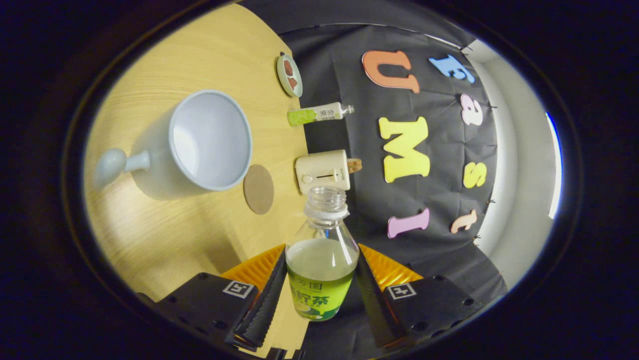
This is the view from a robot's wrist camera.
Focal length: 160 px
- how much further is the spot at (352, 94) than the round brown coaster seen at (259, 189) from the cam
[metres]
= 0.338
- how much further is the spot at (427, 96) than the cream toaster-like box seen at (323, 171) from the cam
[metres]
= 0.112
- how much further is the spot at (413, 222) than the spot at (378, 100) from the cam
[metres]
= 0.166
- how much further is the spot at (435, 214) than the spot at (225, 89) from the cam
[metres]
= 0.584
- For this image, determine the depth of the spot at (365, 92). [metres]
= 0.593
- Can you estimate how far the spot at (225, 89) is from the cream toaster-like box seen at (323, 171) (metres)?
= 0.350
